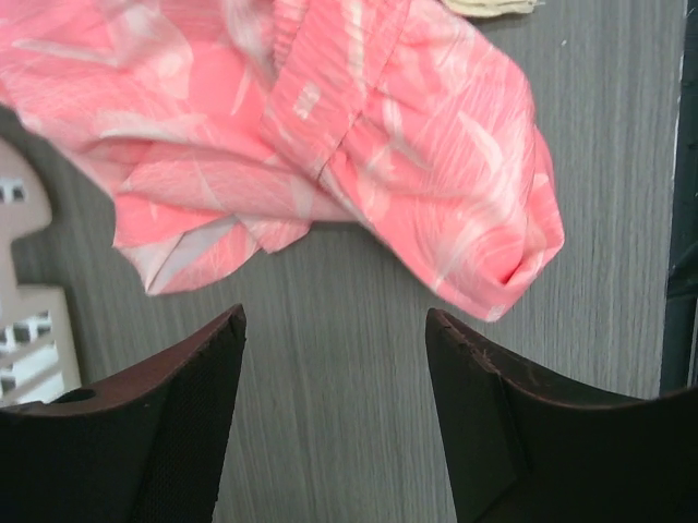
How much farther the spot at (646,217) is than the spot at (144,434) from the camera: 16.8 centimetres.
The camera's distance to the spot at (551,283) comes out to 25.5 centimetres.
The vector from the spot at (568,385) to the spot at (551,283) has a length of 19.0 centimetres.
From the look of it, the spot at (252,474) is 32.1 centimetres from the camera.
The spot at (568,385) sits 8.2 centimetres from the camera.
